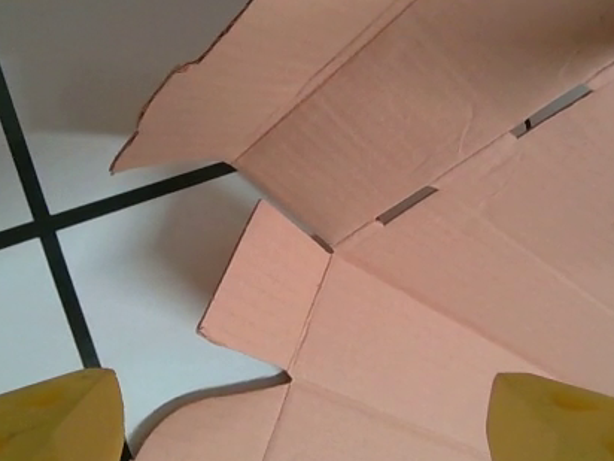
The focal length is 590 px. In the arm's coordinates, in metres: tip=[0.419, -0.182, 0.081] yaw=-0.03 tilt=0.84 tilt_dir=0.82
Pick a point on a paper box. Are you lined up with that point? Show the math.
Paper box: pixel (434, 3)
Spot straight below the gripper: (141, 350)
Error right in the image: about 0.031 m
Error up in the image: about 0.073 m
Image right, in the arm's axes = (cos(yaw), sin(yaw)) = (cos(-0.03), sin(-0.03)) = (1.000, -0.030)
Image up, in the arm's axes = (-sin(yaw), cos(yaw)) = (0.030, 1.000)
Move = error right * image right + error up * image up = 0.031 * (1.000, -0.030) + 0.073 * (0.030, 1.000) = (0.033, 0.072) m
Target = tip + move = (0.419, -0.182) + (0.033, 0.072) = (0.452, -0.110) m
Length of the move = sqrt(0.033^2 + 0.072^2) = 0.079 m
Lined up (within 0.02 m)? 0.079 >= 0.02, so no
